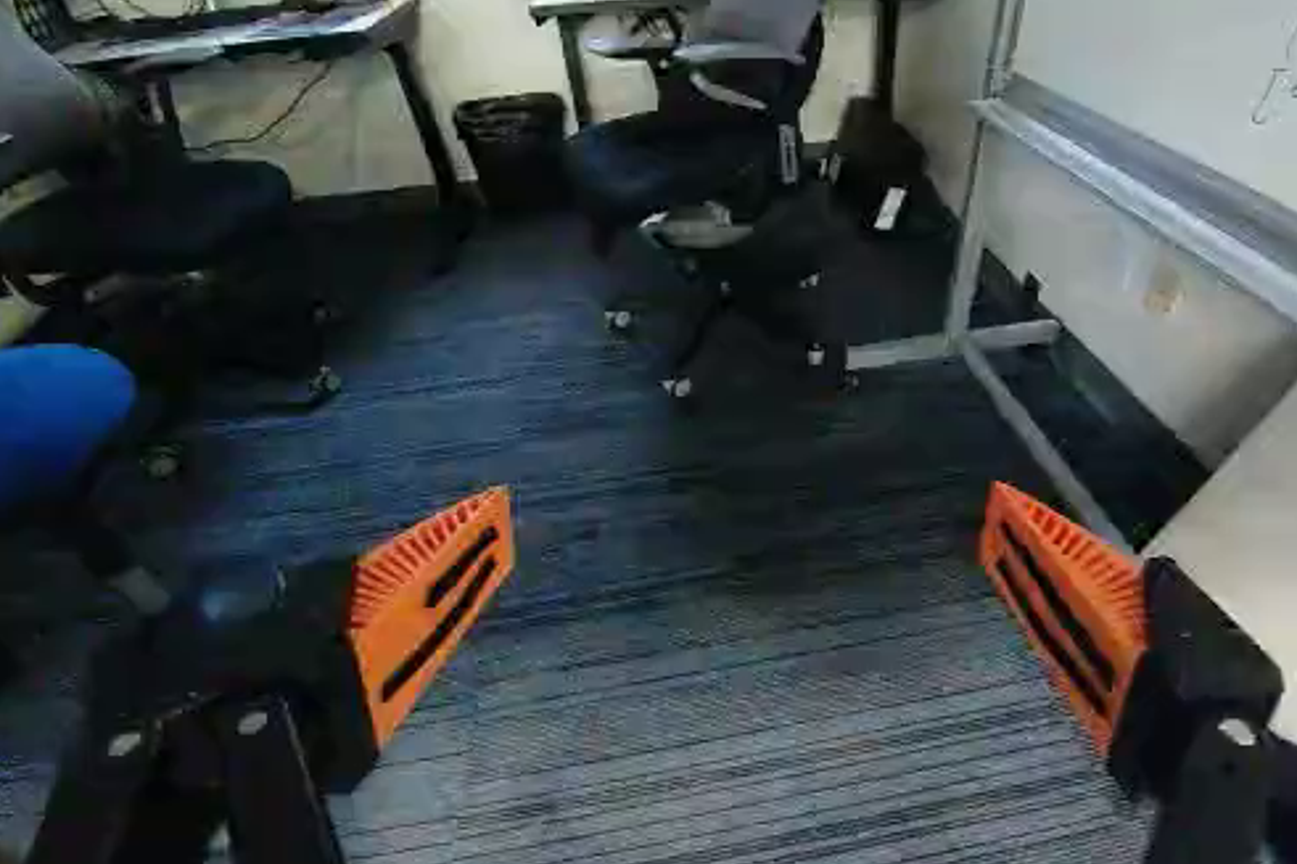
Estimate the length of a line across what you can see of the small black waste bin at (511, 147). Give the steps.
Real size ~ 40.8 cm
Edges: (508, 97), (515, 213)
Size in the image = sqrt((515 - 508)**2 + (213 - 97)**2) = 116 px
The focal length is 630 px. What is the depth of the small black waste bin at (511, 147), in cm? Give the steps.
Distance = focal length * real size / size in the image = 630 * 40.8 / 116 = 221.6 cm
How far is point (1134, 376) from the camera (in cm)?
132.1
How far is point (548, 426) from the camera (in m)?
1.504
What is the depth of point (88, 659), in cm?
104.5
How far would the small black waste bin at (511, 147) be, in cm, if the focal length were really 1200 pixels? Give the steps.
Distance = focal length * real size / size in the image = 1200 * 40.8 / 116 = 422.1 cm
